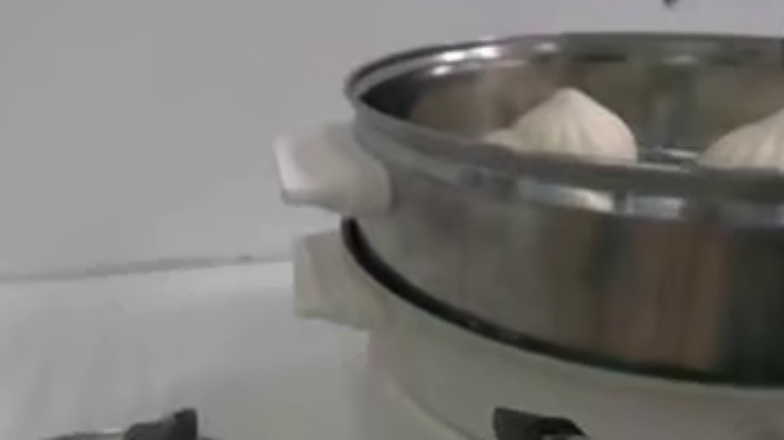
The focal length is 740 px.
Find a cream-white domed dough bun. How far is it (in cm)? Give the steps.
Position in the image: (568, 125)
Endpoints: (522, 118), (628, 127)
Size in pixels = sqrt((628 - 522)**2 + (127 - 118)**2) = 106 px
Physical size ~ 5.9 cm
Distance from the camera = focal length * physical size / size in pixels = 740 * 5.9 / 106 = 41.2 cm
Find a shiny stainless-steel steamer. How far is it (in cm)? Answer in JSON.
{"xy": [670, 269], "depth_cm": 23.3}
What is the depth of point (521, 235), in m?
0.253
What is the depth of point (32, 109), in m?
0.628
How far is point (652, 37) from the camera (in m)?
0.448
